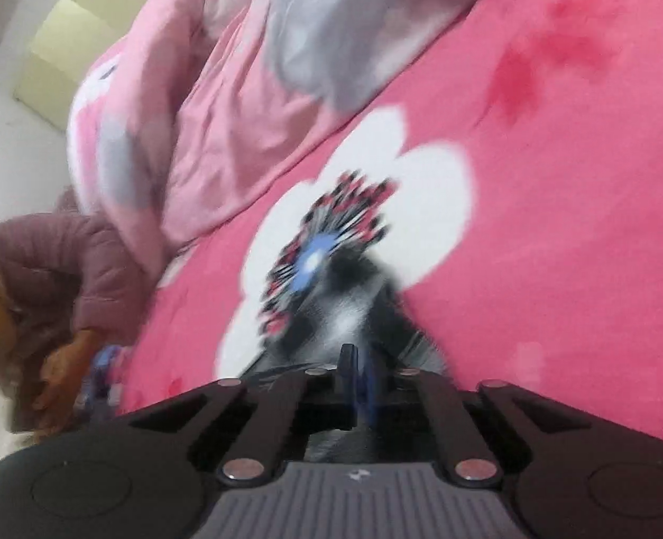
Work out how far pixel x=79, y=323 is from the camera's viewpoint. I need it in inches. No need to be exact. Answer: 22 in.
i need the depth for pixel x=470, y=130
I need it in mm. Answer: 206 mm.
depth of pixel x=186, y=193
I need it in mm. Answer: 512 mm.
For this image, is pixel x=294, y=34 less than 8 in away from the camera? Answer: No.
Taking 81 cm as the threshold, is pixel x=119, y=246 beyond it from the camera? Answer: No.
